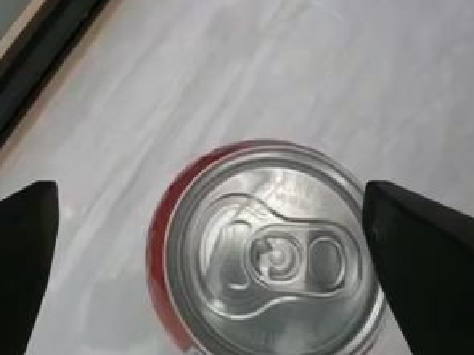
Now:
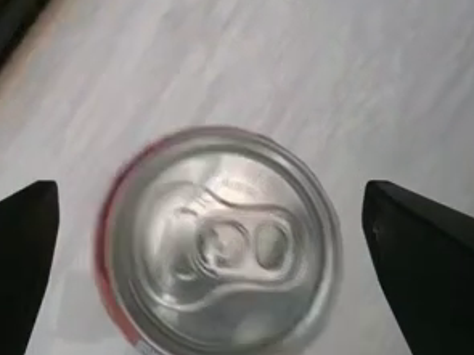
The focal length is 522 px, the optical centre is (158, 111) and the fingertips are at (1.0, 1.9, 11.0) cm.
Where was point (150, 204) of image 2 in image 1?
[204, 214]
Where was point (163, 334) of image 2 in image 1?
[215, 342]
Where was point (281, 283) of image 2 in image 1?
[334, 296]
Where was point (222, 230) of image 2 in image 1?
[276, 242]
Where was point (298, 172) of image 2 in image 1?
[352, 188]
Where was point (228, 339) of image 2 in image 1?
[279, 350]
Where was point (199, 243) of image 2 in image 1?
[252, 254]
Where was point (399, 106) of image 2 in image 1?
[448, 123]
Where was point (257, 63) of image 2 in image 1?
[301, 75]
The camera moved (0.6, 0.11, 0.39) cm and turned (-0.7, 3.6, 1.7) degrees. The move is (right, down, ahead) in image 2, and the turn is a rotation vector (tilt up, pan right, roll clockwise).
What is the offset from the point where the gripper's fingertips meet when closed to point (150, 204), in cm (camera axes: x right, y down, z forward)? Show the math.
Same point in image 1: (204, 214)
Lens distortion: small
With the camera's turn undone = (204, 214) rotated by (0.7, -3.6, -1.7) degrees = (174, 206)
Shift in x = 174 - 150 = 24 px
Pixels from centre = 174 - 158 = 16 px
Depth = (focal length * move right - pixels from centre * move ahead) / shift = (522 * 0.6 - 16 * 0.39) / 24 = (313.2 - 6.24) / 24 = 306.96 / 24 = 12.8 cm
Right of the camera = (x - centre x) * depth / focal length = (150 - 158) * 12.8 / 522 = -0.2 cm
Down from the camera = (y - centre y) * depth / focal length = (204 - 111) * 12.8 / 522 = 2.3 cm
Offset = (right, down, depth) - fingertips = (-0.2, 2.3, 12.8) - (1.0, 1.9, 11.0) = (-1.2, 0.4, 1.8) cm
Between the fingers? no
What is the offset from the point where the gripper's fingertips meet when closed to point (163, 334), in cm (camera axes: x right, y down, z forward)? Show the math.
Same point in image 1: (215, 342)
Lens distortion: small
With the camera's turn undone = (215, 342) rotated by (0.7, -3.6, -1.7) degrees = (188, 332)
Shift in x = 188 - 163 = 25 px
Pixels from centre = 188 - 158 = 30 px
Depth = (focal length * move right - pixels from centre * move ahead) / shift = (522 * 0.6 - 30 * 0.39) / 25 = (313.2 - 11.7) / 25 = 301.5 / 25 = 12.1 cm
Right of the camera = (x - centre x) * depth / focal length = (163 - 158) * 12.1 / 522 = 0.1 cm
Down from the camera = (y - centre y) * depth / focal length = (334 - 111) * 12.1 / 522 = 5.2 cm
Offset = (right, down, depth) - fingertips = (0.1, 5.2, 12.1) - (1.0, 1.9, 11.0) = (-0.9, 3.3, 1.1) cm
Between the fingers? no
